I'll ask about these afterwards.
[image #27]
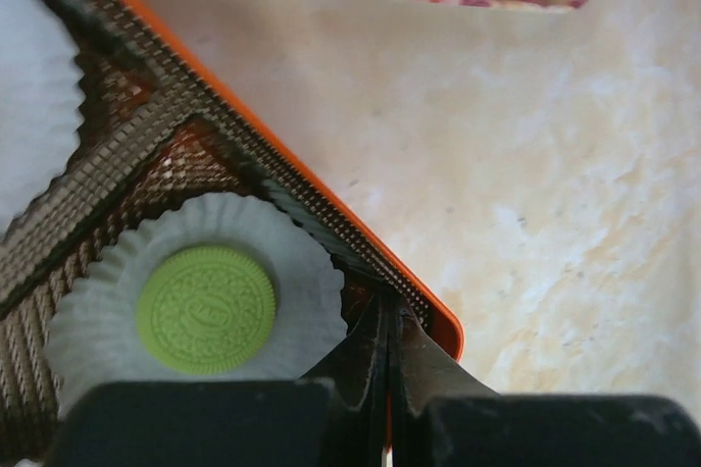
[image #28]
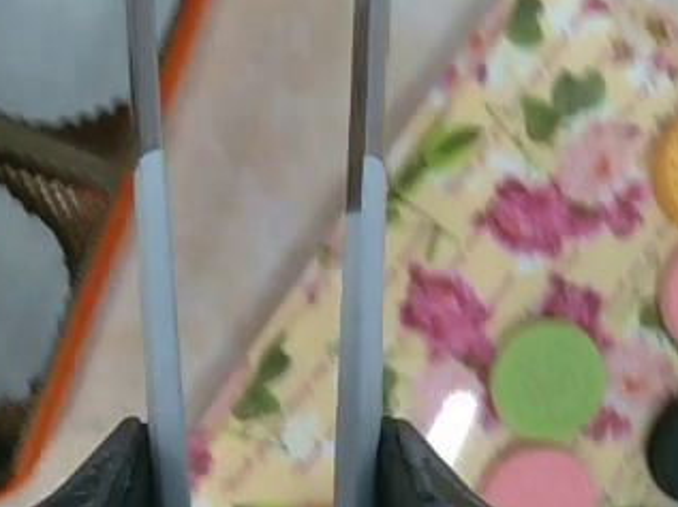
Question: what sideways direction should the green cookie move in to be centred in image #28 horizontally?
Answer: Left

